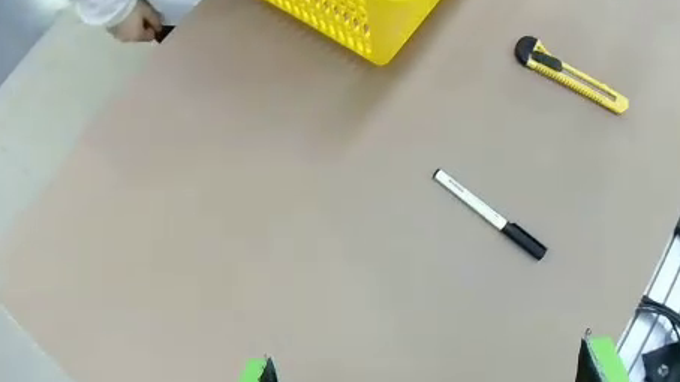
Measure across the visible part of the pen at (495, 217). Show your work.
True size: about 13.6 cm
Endpoints: (436, 171), (543, 255)
Size in pixels = sqrt((543 - 436)^2 + (255 - 171)^2) = 136 px
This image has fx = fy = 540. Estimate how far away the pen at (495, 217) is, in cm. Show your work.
Depth = focal length * true size / size in pixels = 540 * 13.6 / 136 = 54.0 cm
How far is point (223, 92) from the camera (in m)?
0.56
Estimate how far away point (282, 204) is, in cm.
52.9
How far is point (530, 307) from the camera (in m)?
0.52
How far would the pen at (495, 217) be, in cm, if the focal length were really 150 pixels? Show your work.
Depth = focal length * true size / size in pixels = 150 * 13.6 / 136 = 15.0 cm
